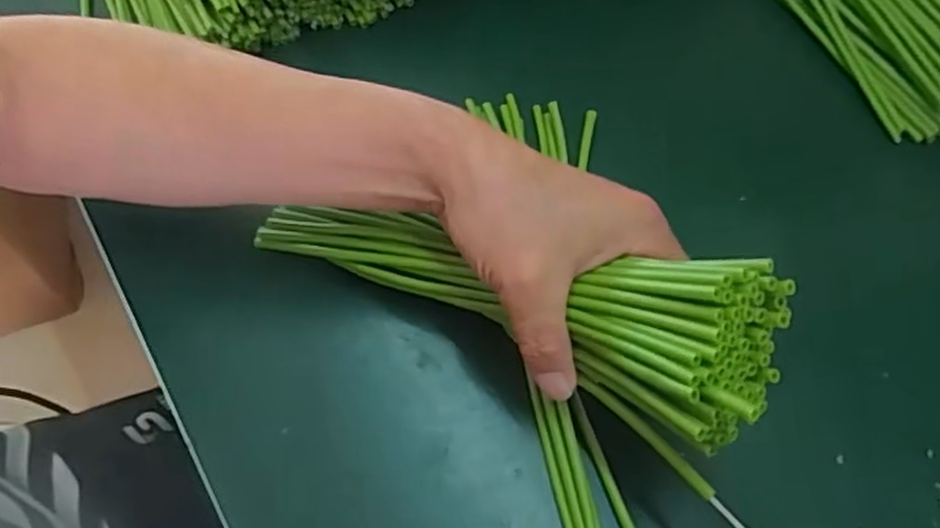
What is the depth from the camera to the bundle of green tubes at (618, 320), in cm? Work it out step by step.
Edges: (283, 208), (754, 422)
Physical size across the view ≈ 24.4 cm
Apparent size = √((754 − 283)² + (422 − 208)²) = 517 px
Focal length ≈ 750 px
Depth = focal length × physical size ÷ apparent size = 750 × 24.4 ÷ 517 = 35.4 cm
